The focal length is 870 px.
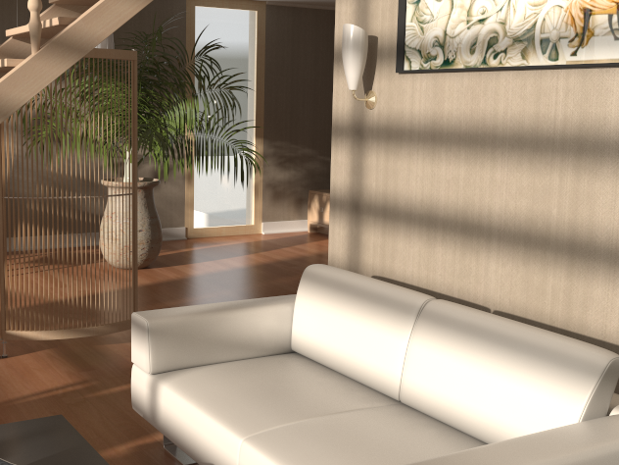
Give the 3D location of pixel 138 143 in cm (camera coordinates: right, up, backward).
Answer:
(-121, 63, -608)

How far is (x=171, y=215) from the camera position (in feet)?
28.3

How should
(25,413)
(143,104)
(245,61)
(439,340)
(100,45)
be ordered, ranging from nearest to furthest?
(439,340)
(25,413)
(100,45)
(143,104)
(245,61)

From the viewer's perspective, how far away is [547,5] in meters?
2.92

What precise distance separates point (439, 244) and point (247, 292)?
3051 millimetres

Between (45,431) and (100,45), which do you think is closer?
(45,431)

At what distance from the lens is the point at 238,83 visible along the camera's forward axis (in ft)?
29.0

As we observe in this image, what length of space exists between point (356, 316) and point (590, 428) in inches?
42.7

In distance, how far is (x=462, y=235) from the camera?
132 inches

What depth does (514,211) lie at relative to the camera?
10.2ft

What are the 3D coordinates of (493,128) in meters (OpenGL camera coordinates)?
(0.66, 0.38, -3.18)

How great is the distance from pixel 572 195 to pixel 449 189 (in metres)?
0.59

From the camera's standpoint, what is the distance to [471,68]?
3228mm

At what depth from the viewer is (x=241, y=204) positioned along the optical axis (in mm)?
9045

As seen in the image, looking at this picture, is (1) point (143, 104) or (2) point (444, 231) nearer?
(2) point (444, 231)

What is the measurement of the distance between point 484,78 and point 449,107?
0.69 feet

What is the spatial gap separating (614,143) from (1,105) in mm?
2165

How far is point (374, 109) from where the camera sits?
3.76 meters

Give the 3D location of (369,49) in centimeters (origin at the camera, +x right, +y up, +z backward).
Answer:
(26, 79, -377)

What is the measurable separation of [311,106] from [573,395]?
725 centimetres

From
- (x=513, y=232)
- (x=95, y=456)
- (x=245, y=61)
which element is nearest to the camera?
(x=95, y=456)

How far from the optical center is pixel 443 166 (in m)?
3.42

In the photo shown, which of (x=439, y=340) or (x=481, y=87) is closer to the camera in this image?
(x=439, y=340)
